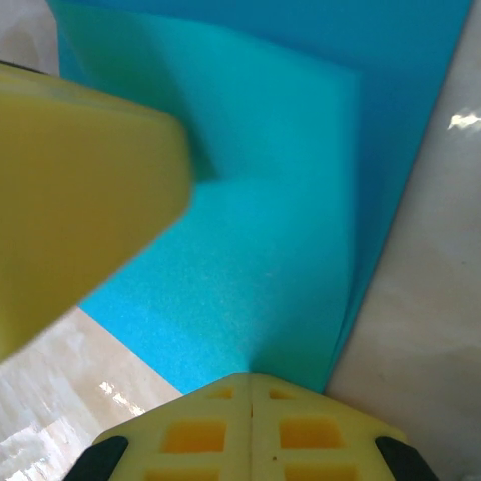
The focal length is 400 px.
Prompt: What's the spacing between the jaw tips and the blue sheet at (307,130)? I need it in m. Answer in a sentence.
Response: Measured at the fingertips, my distance to the blue sheet at (307,130) is 0.062m.

